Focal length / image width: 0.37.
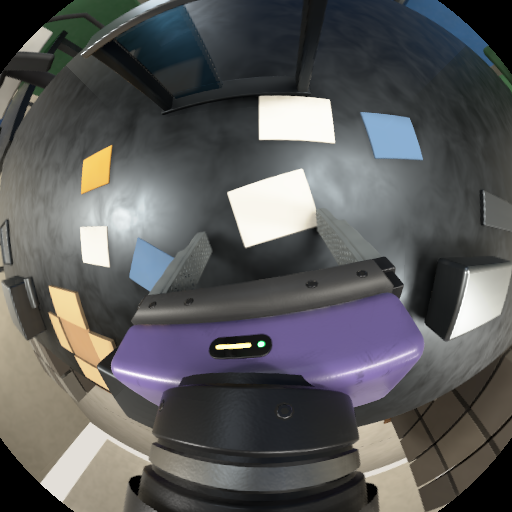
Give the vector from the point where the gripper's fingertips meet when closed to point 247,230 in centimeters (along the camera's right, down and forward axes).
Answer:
(-1.4, -0.1, 0.3)

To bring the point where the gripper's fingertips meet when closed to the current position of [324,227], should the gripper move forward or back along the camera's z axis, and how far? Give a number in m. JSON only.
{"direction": "back", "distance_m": 0.035}

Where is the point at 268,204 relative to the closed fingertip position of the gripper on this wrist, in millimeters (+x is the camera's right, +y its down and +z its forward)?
(7, -26, -4)

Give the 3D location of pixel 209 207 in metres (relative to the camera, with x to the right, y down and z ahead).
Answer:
(-0.049, -0.051, 0.189)

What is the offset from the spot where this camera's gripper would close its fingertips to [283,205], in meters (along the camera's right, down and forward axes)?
(0.022, -0.024, -0.005)

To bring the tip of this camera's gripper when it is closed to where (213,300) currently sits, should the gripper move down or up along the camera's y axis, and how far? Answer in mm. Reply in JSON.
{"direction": "down", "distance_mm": 42}

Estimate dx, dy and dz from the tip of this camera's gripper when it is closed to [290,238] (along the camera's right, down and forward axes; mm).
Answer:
(29, 7, 3)

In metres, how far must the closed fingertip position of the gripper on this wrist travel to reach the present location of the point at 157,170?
0.143

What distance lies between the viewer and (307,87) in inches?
5.46

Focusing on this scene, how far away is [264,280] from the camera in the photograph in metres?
0.077

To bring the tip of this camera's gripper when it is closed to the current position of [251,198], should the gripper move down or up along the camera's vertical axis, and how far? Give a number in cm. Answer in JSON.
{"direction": "up", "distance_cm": 3.2}

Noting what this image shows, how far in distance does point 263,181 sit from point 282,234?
56 millimetres

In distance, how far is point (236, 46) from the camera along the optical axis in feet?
0.464

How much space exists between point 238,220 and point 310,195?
7.6 centimetres

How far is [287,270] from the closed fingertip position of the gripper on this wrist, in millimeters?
49

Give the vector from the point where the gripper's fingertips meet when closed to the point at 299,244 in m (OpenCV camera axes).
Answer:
(0.039, 0.013, 0.003)

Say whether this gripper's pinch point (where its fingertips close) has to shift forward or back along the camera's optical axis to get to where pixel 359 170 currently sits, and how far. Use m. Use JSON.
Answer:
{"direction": "back", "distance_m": 0.019}

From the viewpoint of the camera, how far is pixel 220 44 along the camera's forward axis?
0.463ft

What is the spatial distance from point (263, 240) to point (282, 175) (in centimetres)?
6.8

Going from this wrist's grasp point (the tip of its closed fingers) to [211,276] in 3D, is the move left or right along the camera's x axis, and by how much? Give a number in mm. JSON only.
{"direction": "left", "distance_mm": 54}
